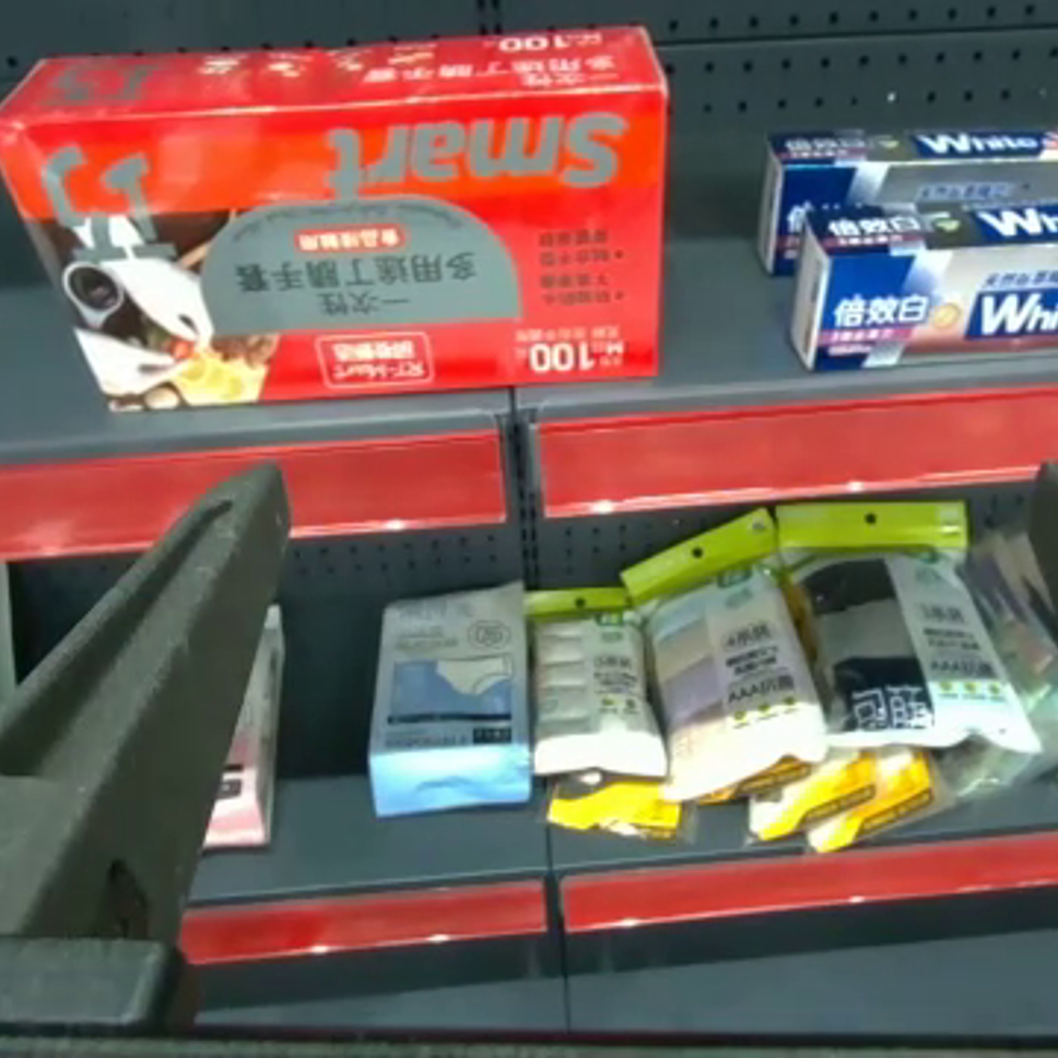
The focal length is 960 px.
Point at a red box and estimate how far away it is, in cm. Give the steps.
Location: (342, 221)
Endpoints: (33, 237), (658, 203)
Size in pixels = sqrt((658 - 33)^2 + (237 - 203)^2) = 626 px
Actual size: about 23.2 cm
Distance from the camera = focal length * actual size / size in pixels = 960 * 23.2 / 626 = 35.6 cm
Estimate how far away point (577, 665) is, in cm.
78.6
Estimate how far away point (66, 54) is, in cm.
55.7
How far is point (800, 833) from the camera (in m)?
0.723
